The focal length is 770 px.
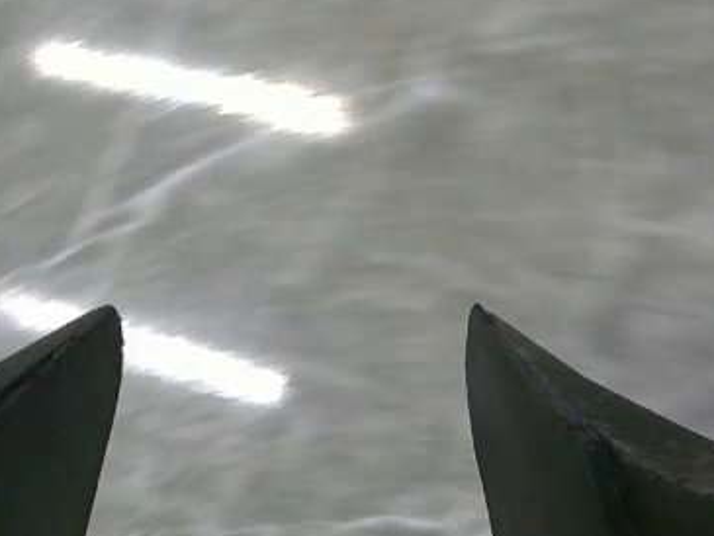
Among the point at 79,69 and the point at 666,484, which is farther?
the point at 79,69

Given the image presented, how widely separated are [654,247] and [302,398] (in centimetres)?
16.5

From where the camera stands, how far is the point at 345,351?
0.349 m

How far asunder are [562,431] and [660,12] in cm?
26.0

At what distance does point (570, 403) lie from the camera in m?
0.097

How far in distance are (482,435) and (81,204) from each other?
0.951 ft

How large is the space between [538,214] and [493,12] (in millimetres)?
85

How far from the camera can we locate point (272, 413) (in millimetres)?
361

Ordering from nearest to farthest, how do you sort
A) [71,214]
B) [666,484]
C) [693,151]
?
[666,484]
[693,151]
[71,214]

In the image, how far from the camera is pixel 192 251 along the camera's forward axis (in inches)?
14.17

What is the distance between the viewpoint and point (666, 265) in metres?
0.313

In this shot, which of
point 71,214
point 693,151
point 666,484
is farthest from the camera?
point 71,214

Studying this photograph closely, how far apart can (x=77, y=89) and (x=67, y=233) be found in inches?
2.81

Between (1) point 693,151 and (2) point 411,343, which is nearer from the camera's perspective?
(1) point 693,151

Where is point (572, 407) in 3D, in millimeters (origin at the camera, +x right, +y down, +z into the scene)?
(26, 17, 95)

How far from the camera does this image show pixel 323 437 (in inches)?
14.03

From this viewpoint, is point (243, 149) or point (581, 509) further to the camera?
point (243, 149)

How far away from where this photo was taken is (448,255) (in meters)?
0.333

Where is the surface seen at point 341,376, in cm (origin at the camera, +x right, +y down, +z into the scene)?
(-0.8, 4.9, 35.1)

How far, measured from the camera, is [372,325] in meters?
0.344

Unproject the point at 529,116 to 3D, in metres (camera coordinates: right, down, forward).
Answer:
(0.071, -0.063, 0.318)

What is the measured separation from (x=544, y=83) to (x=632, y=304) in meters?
0.097

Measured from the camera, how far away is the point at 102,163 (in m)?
0.365
